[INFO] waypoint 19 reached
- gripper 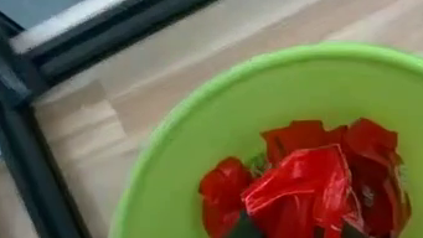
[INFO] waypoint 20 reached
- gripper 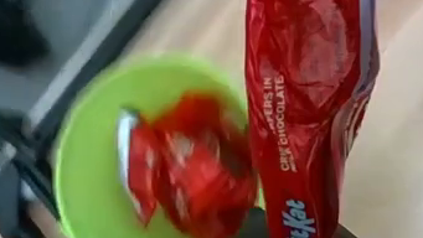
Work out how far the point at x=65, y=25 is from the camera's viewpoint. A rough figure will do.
1.55 meters
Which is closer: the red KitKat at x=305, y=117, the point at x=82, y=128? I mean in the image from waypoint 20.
the red KitKat at x=305, y=117
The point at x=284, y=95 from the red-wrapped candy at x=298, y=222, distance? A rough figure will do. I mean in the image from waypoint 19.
0.08 meters
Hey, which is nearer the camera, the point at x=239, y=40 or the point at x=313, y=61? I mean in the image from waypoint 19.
the point at x=313, y=61
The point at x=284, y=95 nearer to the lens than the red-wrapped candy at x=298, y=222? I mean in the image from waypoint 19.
nope
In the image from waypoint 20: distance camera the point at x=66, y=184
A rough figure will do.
0.28 meters
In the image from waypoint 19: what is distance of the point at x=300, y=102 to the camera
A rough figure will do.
0.16 meters
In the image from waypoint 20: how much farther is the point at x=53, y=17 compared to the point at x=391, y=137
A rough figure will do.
1.26 meters
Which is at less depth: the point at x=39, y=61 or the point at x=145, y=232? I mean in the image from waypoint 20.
the point at x=145, y=232
